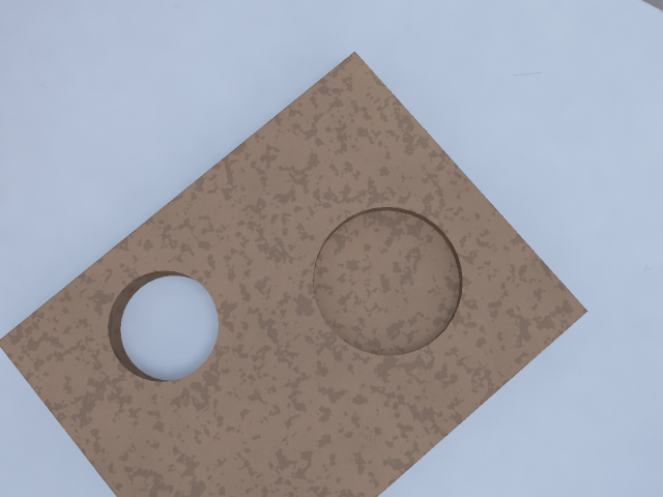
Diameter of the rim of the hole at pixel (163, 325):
3.8 cm
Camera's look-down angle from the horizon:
82 degrees
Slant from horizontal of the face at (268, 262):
0 degrees
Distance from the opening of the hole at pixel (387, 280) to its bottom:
0.7 cm
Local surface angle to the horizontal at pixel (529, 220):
0 degrees
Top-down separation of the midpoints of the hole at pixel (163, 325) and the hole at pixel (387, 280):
8.0 cm
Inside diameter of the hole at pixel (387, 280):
5.2 cm
